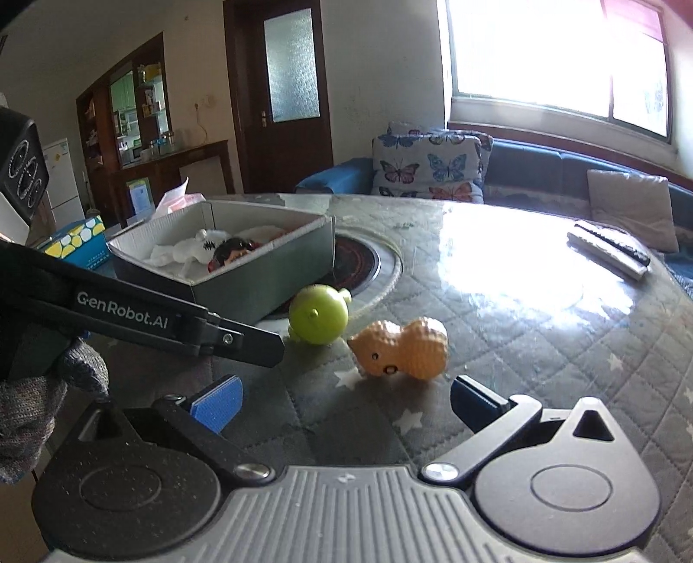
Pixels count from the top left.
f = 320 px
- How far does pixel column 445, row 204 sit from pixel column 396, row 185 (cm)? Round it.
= 110
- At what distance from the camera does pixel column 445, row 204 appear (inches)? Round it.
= 24
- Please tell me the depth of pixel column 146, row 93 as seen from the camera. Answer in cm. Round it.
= 243
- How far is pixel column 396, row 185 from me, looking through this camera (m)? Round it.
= 1.62
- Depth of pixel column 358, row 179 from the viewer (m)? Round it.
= 1.62
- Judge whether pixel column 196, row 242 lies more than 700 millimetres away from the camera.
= Nope.
